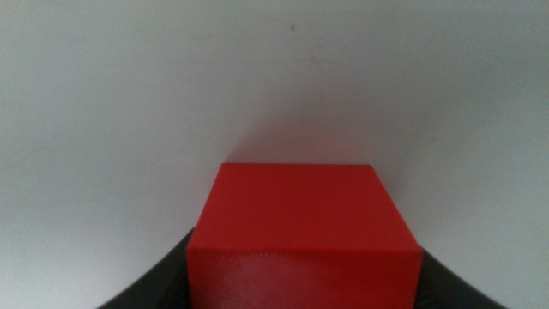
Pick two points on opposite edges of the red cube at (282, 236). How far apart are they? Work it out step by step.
True span ≈ 5.4 cm
Endpoints: (192, 236), (413, 236)
Apparent span = 413 - 192 = 221 px
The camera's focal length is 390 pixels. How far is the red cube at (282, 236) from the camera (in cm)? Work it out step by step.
Depth = focal length * true span / apparent span = 390 * 5.4 / 221 = 9.5 cm
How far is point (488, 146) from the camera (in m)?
0.137
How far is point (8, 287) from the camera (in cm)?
15.8
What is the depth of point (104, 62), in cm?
12.6
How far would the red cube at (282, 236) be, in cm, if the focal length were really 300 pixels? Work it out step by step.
Depth = focal length * true span / apparent span = 300 * 5.4 / 221 = 7.3 cm
